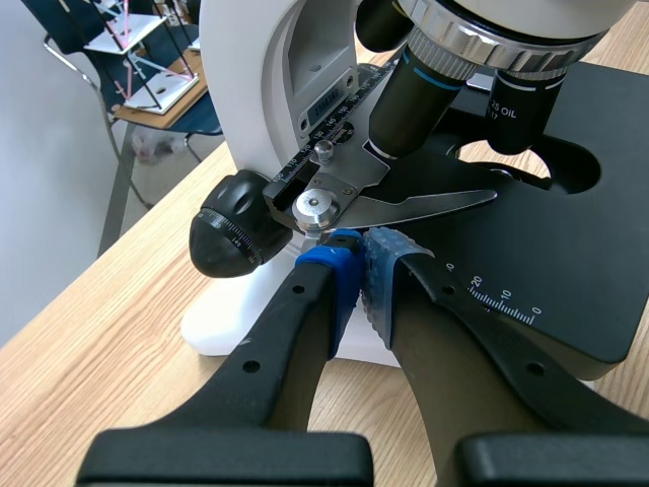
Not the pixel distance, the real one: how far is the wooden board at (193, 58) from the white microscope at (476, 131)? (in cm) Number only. 119
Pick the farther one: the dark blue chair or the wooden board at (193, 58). wooden board
